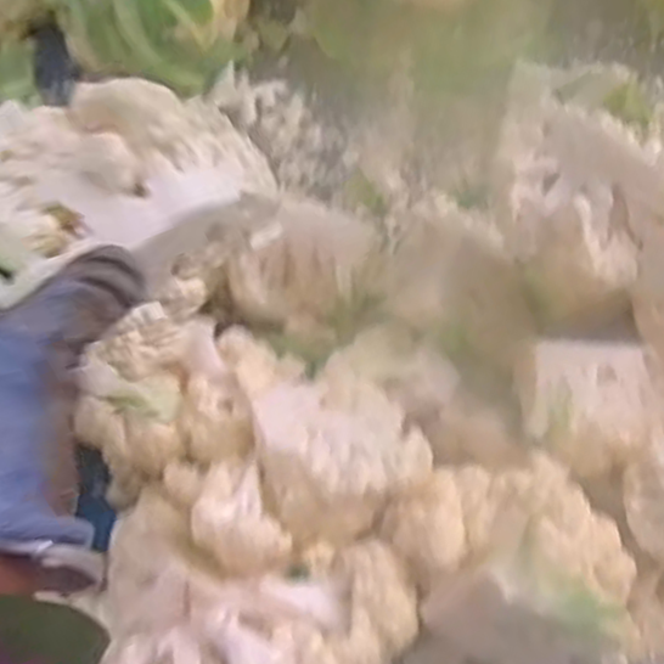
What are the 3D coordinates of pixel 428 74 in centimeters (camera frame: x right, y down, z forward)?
(8.1, -19.8, 73.2)

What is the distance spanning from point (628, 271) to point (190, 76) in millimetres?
409

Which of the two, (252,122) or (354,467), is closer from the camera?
(354,467)

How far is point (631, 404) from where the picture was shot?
485 millimetres

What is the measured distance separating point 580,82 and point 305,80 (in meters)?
0.219

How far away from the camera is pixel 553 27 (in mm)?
758

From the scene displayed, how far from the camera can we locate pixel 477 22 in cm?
74.1

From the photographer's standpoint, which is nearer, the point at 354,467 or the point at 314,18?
the point at 354,467

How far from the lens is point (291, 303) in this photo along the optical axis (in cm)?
58.8

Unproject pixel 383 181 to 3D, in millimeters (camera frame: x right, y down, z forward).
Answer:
(42, -107, 677)

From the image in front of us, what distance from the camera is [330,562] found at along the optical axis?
460 mm

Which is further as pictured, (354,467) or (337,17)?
(337,17)

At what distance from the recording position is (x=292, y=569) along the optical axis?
0.455 m

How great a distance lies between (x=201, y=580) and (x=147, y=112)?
0.694 feet

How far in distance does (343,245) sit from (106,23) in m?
0.275

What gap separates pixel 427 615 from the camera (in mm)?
434

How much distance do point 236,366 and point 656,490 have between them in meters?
0.248

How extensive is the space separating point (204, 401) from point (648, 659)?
0.283 meters

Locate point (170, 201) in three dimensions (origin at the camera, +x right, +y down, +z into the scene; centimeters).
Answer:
(-6.1, -4.9, 38.2)

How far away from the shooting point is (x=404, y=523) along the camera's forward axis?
445mm

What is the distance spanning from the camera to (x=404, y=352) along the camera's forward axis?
0.522m
